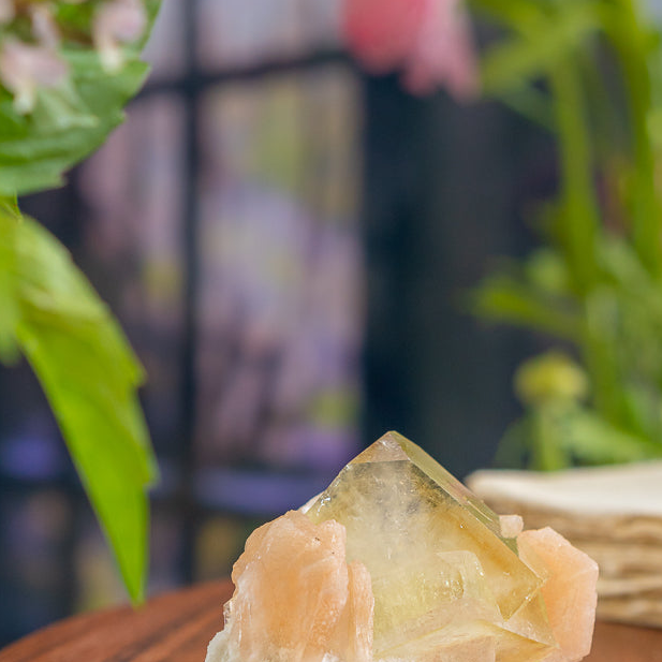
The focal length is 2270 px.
If I'm looking through this camera, how far away is the green apophyllite crystal at (x=437, y=568)?
Answer:
~286 millimeters
Which of the two, the crystal specimen at (x=391, y=602) or the green flower stem at (x=633, y=39), is further from the camera?
Answer:
the green flower stem
how far away is the green flower stem at (x=633, y=39) from the crystal specimen at (x=391, y=602)
Answer:
~250 millimeters
